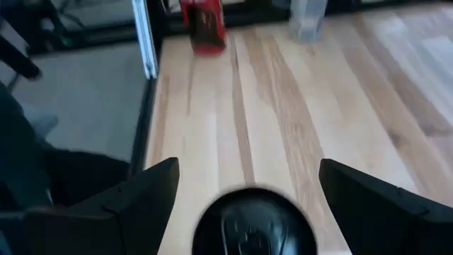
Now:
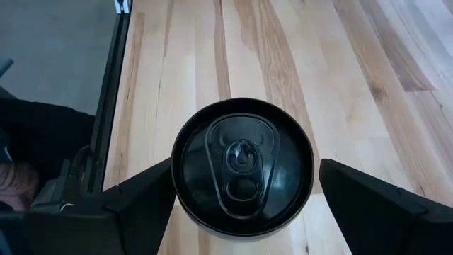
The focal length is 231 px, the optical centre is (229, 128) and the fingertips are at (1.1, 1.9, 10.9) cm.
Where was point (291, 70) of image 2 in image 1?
[307, 121]
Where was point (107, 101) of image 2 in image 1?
[139, 155]
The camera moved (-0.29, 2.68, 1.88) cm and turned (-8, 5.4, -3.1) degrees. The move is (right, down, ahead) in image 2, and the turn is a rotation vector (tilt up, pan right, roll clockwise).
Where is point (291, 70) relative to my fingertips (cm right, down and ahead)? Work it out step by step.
Same point in image 1: (307, 121)
Lens distortion: small
Without the rotation = (307, 121) rotated by (8, -5.4, 3.1) degrees = (285, 93)
Shift in y = 93 - 70 = 23 px
Pixels from centre = 93 - 128 = -35 px
Depth = (focal length * move down - pixels from centre * move ahead) / shift = (231 * 2.68 - (-35) * 1.88) / 23 = (619.08 - (-65.8)) / 23 = 684.88 / 23 = 29.8 cm
Right of the camera = (x - centre x) * depth / focal length = (291 - 229) * 29.8 / 231 = 8.0 cm
Down from the camera = (y - centre y) * depth / focal length = (70 - 128) * 29.8 / 231 = -7.5 cm
Offset = (right, down, depth) - fingertips = (8.0, -7.5, 29.8) - (1.1, 1.9, 10.9) = (6.9, -9.4, 18.9) cm
Is that point where the fingertips would close? no
